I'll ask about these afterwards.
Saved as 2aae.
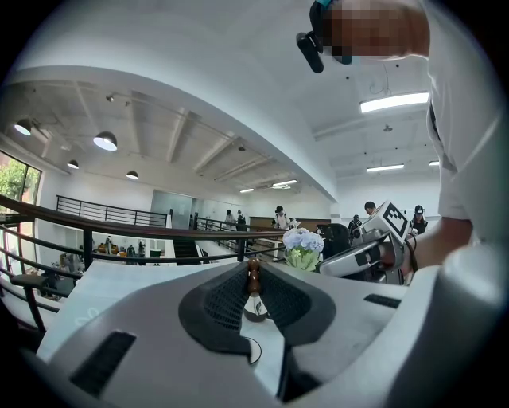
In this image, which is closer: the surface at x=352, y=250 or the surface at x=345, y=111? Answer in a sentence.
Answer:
Out of the surface at x=352, y=250 and the surface at x=345, y=111, closest to the camera is the surface at x=352, y=250.
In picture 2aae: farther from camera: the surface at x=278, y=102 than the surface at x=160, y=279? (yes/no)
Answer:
yes
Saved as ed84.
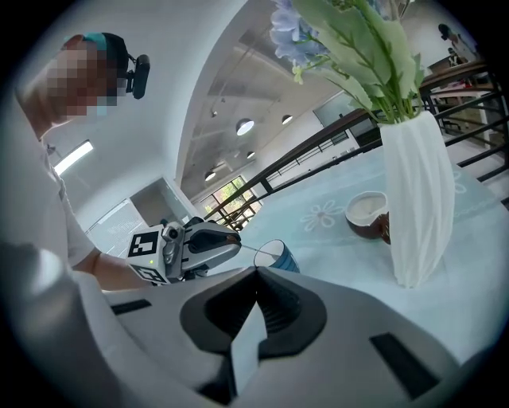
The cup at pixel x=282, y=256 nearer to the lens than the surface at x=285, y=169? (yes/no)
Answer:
yes
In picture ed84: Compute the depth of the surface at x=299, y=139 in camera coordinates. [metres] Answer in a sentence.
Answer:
The depth of the surface at x=299, y=139 is 5.21 m.
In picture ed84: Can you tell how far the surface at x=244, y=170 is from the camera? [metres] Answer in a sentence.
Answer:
From where the picture was taken, the surface at x=244, y=170 is about 5.99 m away.
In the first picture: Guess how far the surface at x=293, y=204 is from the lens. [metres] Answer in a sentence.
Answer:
From the lens, the surface at x=293, y=204 is about 5.42 m away.
